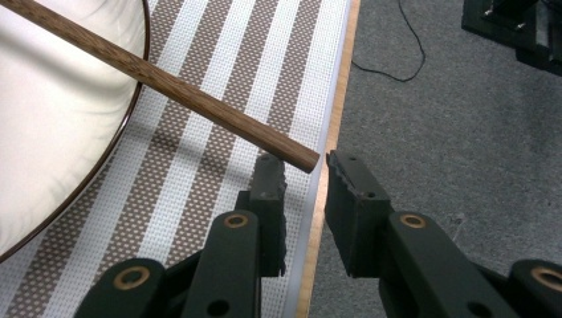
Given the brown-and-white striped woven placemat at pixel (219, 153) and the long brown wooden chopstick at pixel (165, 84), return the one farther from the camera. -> The brown-and-white striped woven placemat
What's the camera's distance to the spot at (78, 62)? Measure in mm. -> Roughly 118 mm
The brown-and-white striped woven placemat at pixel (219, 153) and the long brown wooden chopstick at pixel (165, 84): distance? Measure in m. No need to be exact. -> Roughly 0.05 m
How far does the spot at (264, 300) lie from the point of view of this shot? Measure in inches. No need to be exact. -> Roughly 4 in
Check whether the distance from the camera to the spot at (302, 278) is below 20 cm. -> Yes
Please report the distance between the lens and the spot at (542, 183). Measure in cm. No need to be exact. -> Roughly 95 cm
